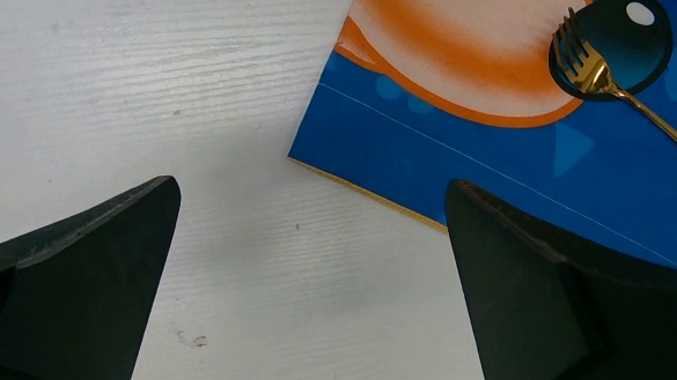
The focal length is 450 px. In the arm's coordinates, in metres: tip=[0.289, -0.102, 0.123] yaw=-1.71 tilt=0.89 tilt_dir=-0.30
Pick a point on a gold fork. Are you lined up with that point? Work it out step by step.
Gold fork: at (583, 65)
Spot straight below the gripper: (283, 162)
Error right in the picture ≈ 0.185 m
Error up in the picture ≈ 0.059 m
Picture right, in the arm's axes = (cos(yaw), sin(yaw)) = (cos(-1.71), sin(-1.71)) = (-0.139, -0.990)
Picture up, in the arm's axes = (-sin(yaw), cos(yaw)) = (0.990, -0.139)
Move = error right × picture right + error up × picture up = 0.185 × (-0.139, -0.990) + 0.059 × (0.990, -0.139) = (0.033, -0.191) m
Goal = tip + move = (0.289, -0.102) + (0.033, -0.191) = (0.322, -0.293) m
Length of the move = √(0.033² + (-0.191)²) = 0.194 m
Lined up (within 0.02 m)? 0.194 ≥ 0.02, so no
